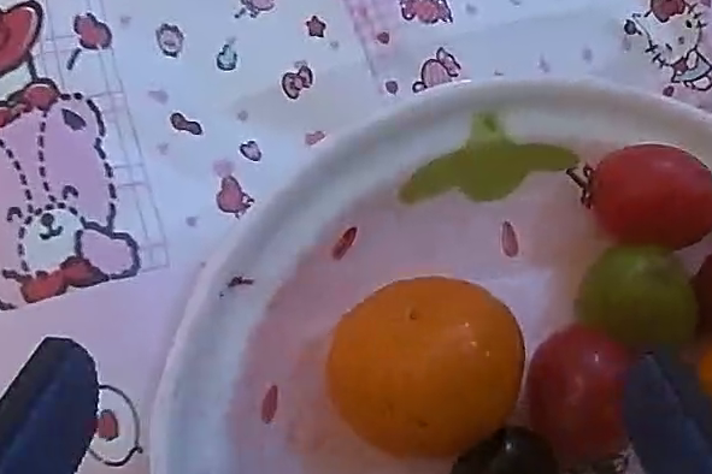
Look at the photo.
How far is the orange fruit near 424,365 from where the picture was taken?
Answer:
Its depth is about 0.153 m.
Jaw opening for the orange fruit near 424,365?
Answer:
Something like 0.044 m.
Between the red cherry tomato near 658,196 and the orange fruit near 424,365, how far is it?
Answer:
About 0.077 m.
